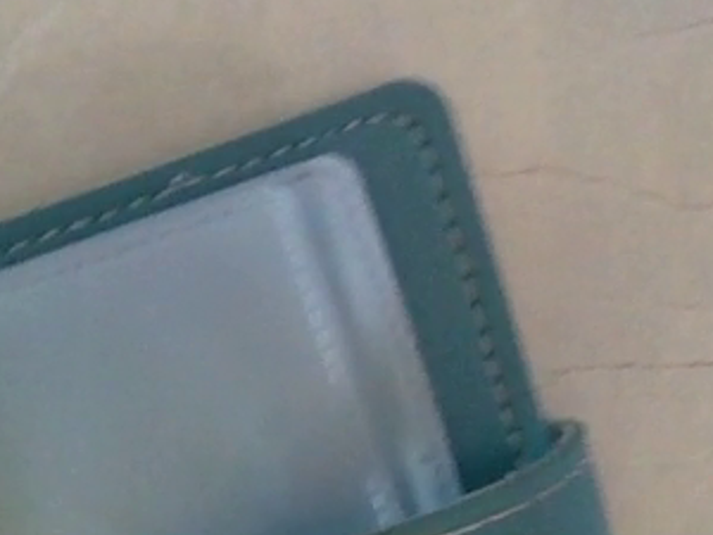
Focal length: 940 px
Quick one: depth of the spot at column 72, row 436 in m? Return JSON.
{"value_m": 0.096}
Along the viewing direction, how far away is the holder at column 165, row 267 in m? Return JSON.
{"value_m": 0.097}
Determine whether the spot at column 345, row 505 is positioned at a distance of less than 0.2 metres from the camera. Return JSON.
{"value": true}
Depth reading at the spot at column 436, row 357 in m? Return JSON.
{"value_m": 0.104}
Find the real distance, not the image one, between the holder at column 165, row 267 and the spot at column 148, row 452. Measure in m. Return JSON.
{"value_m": 0.020}
